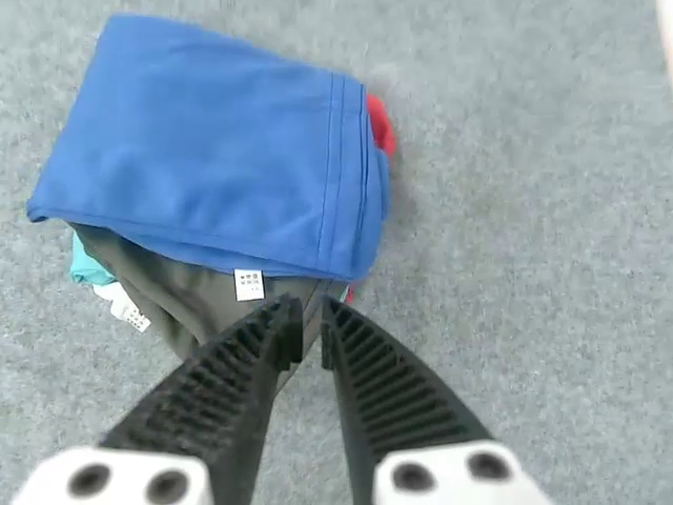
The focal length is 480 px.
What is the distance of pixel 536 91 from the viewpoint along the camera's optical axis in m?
0.388

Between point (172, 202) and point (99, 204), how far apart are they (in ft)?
0.106

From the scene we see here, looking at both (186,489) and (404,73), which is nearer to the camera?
(186,489)

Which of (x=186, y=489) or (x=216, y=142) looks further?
(x=216, y=142)

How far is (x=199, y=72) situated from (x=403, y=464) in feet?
0.816

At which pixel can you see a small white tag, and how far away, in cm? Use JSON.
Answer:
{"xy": [249, 285], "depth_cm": 25.2}

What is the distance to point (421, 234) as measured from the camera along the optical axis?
0.352 meters

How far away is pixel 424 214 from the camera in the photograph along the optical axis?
35.5 cm

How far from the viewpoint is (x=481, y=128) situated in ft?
1.228

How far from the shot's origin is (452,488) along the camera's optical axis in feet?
0.234

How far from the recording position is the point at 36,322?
298 mm

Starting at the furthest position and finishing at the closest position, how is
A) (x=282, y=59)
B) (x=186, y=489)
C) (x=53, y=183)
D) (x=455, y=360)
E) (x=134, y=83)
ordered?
(x=455, y=360) → (x=282, y=59) → (x=134, y=83) → (x=53, y=183) → (x=186, y=489)

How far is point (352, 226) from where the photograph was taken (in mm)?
259

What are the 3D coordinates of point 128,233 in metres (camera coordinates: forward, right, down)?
(0.228, -0.096, -0.007)

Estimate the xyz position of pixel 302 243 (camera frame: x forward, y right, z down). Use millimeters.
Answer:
(250, -15, -2)

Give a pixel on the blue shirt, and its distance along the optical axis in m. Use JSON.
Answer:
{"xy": [211, 158], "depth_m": 0.250}

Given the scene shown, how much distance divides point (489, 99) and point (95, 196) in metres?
0.297

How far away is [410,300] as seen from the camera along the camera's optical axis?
34.3 cm

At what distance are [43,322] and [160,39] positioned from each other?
18.6 centimetres
